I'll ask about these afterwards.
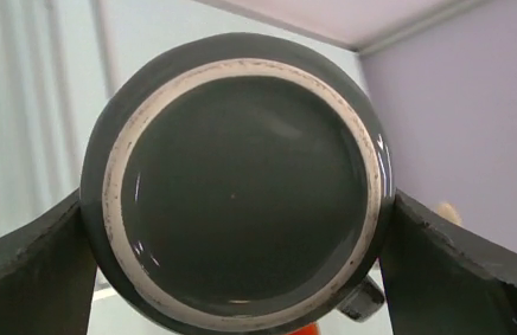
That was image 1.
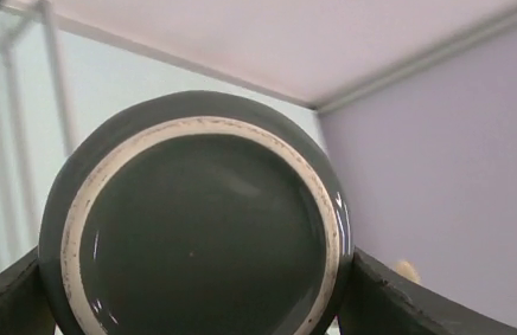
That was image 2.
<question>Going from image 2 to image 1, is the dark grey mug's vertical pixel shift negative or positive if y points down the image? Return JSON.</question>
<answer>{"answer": "negative"}</answer>
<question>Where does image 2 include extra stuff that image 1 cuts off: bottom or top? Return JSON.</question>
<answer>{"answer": "top"}</answer>
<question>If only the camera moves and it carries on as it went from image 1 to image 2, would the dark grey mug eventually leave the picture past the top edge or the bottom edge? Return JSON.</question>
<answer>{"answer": "the bottom edge"}</answer>
